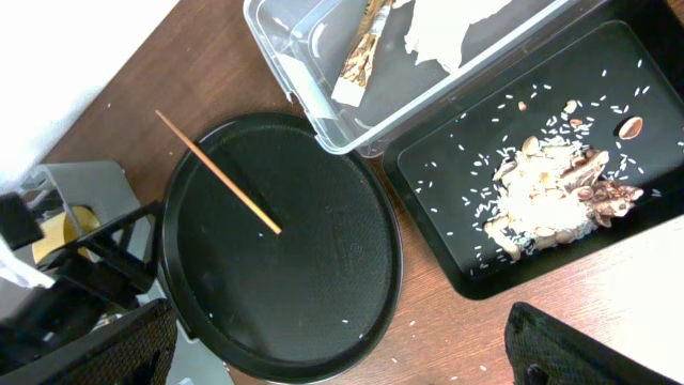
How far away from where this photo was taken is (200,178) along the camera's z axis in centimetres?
50.1

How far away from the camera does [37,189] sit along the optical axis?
1.686ft

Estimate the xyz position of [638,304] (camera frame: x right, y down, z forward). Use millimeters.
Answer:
(292, 110, 334)

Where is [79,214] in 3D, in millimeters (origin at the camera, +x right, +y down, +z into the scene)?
(-359, 32, 476)

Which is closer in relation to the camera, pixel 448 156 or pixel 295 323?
pixel 448 156

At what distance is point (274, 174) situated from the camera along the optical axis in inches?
18.02

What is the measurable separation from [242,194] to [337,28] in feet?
0.789

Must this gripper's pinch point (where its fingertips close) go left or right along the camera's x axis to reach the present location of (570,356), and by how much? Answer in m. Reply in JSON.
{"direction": "right", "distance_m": 0.047}

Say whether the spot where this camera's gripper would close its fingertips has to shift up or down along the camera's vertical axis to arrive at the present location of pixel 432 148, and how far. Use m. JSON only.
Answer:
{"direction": "up", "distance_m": 0.083}

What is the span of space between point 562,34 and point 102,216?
0.610 m

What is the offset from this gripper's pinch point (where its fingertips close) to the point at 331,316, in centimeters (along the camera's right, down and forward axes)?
(-0.9, 12.6, 35.2)

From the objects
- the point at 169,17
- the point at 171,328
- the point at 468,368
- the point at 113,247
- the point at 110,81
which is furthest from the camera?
the point at 110,81

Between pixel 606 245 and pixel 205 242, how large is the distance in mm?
485

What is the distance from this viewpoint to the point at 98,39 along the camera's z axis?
18.74 inches

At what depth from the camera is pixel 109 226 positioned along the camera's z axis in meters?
0.303

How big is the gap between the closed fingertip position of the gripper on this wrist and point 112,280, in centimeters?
27.5

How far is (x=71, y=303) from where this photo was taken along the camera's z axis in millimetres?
275

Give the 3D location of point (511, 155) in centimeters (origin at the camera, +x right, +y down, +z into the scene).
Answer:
(18.0, -3.8, 36.0)

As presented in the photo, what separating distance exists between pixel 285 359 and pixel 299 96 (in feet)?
1.177

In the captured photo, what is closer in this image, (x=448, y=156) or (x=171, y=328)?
(x=171, y=328)

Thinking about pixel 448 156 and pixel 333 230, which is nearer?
pixel 448 156

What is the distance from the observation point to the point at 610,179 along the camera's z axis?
33.3cm

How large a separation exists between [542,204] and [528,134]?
0.241 feet

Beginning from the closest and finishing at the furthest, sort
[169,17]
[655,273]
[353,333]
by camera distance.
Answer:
[655,273] < [353,333] < [169,17]

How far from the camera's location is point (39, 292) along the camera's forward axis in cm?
27.1

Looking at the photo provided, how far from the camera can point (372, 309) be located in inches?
16.73

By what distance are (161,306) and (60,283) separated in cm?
26.2
